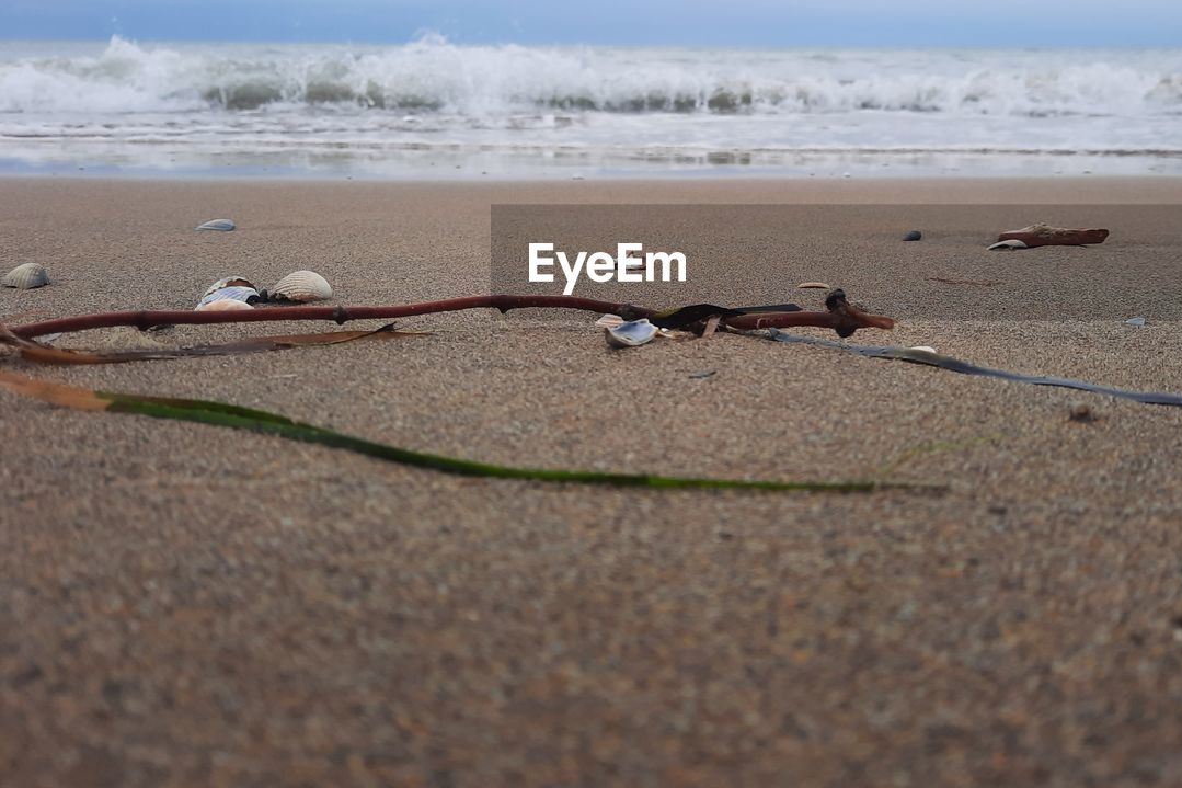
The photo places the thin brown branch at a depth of 77.8 centimetres.
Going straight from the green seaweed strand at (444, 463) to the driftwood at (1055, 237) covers 62.5 centimetres.
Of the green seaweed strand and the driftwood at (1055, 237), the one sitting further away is the driftwood.
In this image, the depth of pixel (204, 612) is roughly 56.9 centimetres.
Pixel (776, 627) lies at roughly 56.8 centimetres from the camera.
